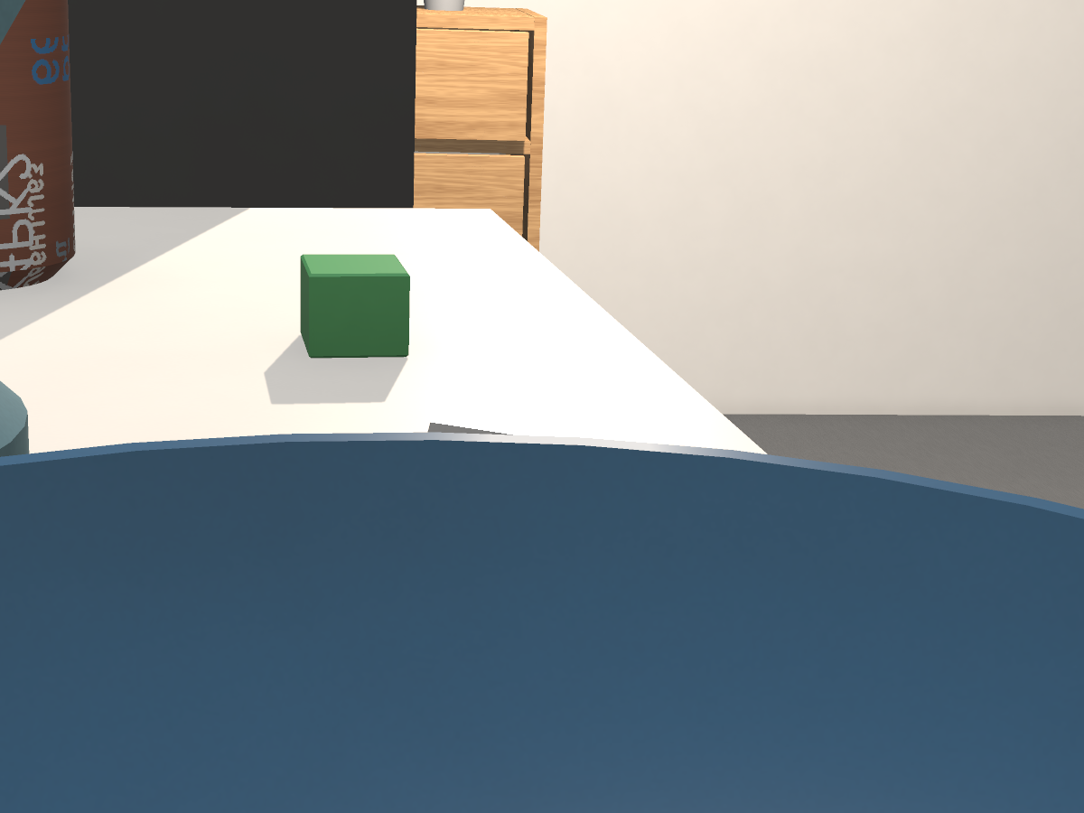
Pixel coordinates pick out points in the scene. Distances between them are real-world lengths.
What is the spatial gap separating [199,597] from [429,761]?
0.028 m

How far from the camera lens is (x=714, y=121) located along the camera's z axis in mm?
3454

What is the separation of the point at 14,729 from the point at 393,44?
775 millimetres

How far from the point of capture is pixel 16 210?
18.48 inches

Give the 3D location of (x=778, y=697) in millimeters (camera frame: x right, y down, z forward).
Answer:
(23, 29, 178)

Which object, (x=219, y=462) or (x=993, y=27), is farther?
(x=993, y=27)

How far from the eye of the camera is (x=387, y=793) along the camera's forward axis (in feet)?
0.575

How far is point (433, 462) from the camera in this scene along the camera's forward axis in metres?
0.188

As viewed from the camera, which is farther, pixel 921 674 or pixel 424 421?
pixel 424 421

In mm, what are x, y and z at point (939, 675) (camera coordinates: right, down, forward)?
(38, 26, 174)

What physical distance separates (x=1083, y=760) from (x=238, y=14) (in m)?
0.791

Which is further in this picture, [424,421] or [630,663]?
[424,421]

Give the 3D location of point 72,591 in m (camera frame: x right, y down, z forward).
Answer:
(-0.045, 0.018, 0.176)

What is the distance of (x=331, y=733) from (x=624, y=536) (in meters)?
0.036

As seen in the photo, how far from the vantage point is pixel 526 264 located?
54.2 cm

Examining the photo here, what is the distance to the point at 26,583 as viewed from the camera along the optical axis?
174 millimetres

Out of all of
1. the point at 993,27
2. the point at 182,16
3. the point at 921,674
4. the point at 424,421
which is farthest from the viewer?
the point at 993,27

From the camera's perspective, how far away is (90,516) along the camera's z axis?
0.178 metres

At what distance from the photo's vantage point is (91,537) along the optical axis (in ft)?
0.584

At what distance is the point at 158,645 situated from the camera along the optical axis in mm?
178

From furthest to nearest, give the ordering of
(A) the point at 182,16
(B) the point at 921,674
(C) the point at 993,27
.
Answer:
(C) the point at 993,27, (A) the point at 182,16, (B) the point at 921,674

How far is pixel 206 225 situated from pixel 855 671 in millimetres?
444

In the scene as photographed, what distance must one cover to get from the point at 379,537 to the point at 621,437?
0.577ft
